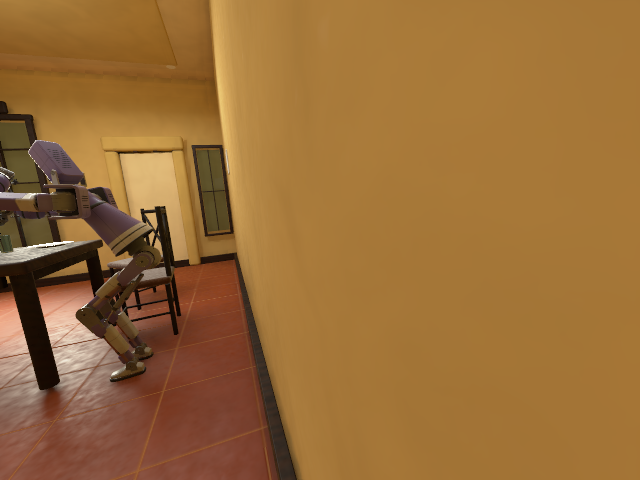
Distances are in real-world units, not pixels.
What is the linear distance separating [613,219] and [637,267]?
1.5 centimetres

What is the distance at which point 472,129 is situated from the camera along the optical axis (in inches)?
4.98

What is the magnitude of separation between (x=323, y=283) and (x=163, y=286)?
12.454 ft

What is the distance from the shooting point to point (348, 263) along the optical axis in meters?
0.280

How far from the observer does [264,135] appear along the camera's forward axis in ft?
2.151

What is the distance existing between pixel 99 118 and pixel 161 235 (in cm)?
335.0

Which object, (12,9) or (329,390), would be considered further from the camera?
(12,9)

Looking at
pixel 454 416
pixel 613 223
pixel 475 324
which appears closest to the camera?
pixel 613 223

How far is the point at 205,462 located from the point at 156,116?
473.1cm

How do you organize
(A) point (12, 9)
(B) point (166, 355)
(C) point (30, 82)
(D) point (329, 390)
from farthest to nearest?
(C) point (30, 82)
(A) point (12, 9)
(B) point (166, 355)
(D) point (329, 390)

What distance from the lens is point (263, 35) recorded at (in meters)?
0.525

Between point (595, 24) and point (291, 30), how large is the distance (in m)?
0.371

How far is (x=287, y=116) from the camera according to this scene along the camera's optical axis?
17.07 inches

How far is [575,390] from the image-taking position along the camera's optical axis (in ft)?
0.328

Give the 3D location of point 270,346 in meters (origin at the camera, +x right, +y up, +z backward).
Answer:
(-0.217, -0.467, -1.182)

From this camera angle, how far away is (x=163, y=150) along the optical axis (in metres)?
4.243

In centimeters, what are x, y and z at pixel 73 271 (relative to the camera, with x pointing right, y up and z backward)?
(-376.7, -48.1, -411.9)

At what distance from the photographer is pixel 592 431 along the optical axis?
9.7cm

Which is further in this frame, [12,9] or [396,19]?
[12,9]

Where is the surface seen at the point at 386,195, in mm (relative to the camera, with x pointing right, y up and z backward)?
(49, 33, -200)

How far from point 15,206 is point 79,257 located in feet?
2.776

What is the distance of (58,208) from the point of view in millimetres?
1339
